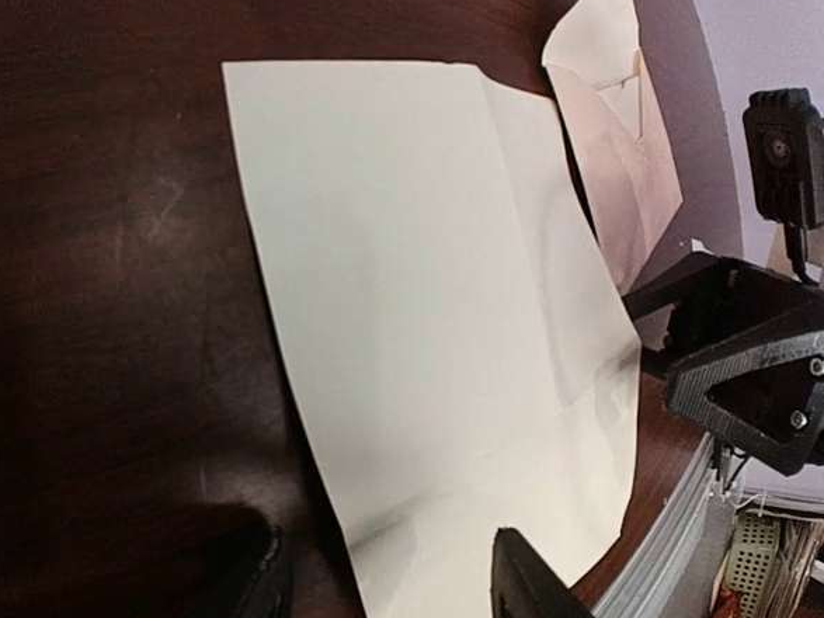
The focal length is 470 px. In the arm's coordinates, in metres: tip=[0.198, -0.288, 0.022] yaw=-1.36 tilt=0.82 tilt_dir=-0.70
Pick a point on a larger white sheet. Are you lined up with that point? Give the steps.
Larger white sheet: pixel (461, 347)
Going straight down, the gripper lands at: (350, 528)
Gap right in the picture: about 0.038 m
Gap up in the picture: about 0.043 m
Picture right, in the arm's axes = (cos(yaw), sin(yaw)) = (cos(-1.36), sin(-1.36)) = (0.209, -0.978)
Picture up, in the arm's axes = (-sin(yaw), cos(yaw)) = (0.978, 0.209)
Move = gap right * picture right + gap up * picture up = 0.038 * (0.209, -0.978) + 0.043 * (0.978, 0.209) = (0.050, -0.028) m
Target = tip + move = (0.198, -0.288) + (0.050, -0.028) = (0.248, -0.316) m
Length of the move = sqrt(0.050^2 + (-0.028)^2) = 0.057 m
Lined up (within 0.02 m)? 0.057 >= 0.02, so no
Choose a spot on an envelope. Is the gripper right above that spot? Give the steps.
Envelope: pixel (594, 63)
Going straight down, the gripper lands at: (350, 528)
Gap right in the picture: about 0.130 m
Gap up in the picture: about 0.172 m
Picture right, in the arm's axes = (cos(yaw), sin(yaw)) = (cos(-1.36), sin(-1.36)) = (0.209, -0.978)
Picture up, in the arm's axes = (-sin(yaw), cos(yaw)) = (0.978, 0.209)
Move = gap right * picture right + gap up * picture up = 0.130 * (0.209, -0.978) + 0.172 * (0.978, 0.209) = (0.195, -0.091) m
Target = tip + move = (0.198, -0.288) + (0.195, -0.091) = (0.393, -0.379) m
Length of the move = sqrt(0.195^2 + (-0.091)^2) = 0.215 m
Lined up (within 0.02 m)? 0.215 >= 0.02, so no
